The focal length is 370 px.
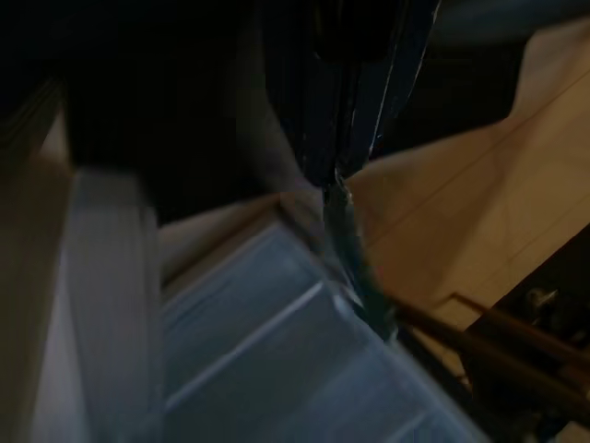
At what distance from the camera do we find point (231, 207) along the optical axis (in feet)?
2.726

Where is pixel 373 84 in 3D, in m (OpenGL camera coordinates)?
(0.015, 0.028, -0.072)

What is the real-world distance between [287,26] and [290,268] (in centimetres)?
66.4

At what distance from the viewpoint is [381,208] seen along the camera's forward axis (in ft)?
3.309

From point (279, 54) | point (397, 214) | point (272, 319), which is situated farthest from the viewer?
point (397, 214)

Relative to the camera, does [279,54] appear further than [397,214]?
No

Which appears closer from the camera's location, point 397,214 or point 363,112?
point 363,112

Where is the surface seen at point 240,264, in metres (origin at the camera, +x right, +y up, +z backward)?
(-0.120, -0.078, -0.785)

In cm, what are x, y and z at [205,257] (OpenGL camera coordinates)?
(-20.3, -6.4, -81.6)

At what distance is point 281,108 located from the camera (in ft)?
0.254

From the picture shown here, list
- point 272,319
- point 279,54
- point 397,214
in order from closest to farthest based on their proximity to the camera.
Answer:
point 279,54, point 272,319, point 397,214

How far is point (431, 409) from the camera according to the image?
0.457 metres

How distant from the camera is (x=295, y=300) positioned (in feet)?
2.097

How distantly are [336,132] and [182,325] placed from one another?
71.9 cm

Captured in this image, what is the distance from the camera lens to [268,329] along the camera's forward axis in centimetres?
60.9

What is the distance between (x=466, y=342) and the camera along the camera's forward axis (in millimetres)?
747

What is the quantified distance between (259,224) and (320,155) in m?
0.742

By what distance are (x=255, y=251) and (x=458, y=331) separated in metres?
0.460

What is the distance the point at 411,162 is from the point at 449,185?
19.2cm

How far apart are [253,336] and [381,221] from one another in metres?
0.561

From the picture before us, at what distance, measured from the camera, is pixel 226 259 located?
793mm

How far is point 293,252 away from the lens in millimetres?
744
